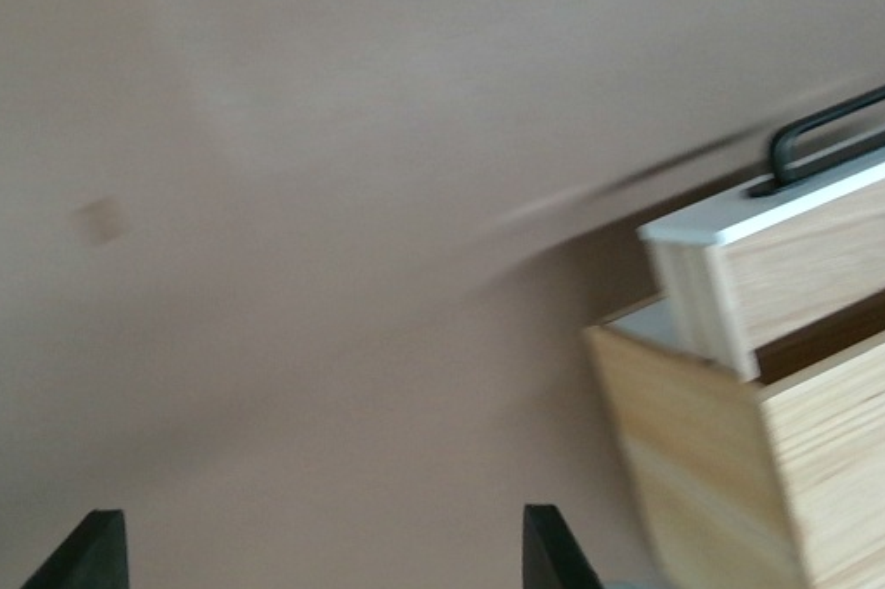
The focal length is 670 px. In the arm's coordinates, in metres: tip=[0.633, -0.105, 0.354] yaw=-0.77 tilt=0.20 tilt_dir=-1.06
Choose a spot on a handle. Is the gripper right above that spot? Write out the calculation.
Handle: at (783, 179)
Where the gripper would land: (269, 283)
Error right in the picture ≈ 0.325 m
Error up in the picture ≈ 0.073 m
Picture right, in the arm's axes = (cos(yaw), sin(yaw)) = (cos(-0.77), sin(-0.77)) = (0.718, -0.696)
Picture up, in the arm's axes = (-sin(yaw), cos(yaw)) = (0.696, 0.718)
Move = error right × picture right + error up × picture up = 0.325 × (0.718, -0.696) + 0.073 × (0.696, 0.718) = (0.284, -0.174) m
Target = tip + move = (0.633, -0.105) + (0.284, -0.174) = (0.917, -0.279) m
Distance to move = √(0.284² + (-0.174)²) = 0.333 m
Lined up (within 0.02 m)? 0.333 ≥ 0.02, so no
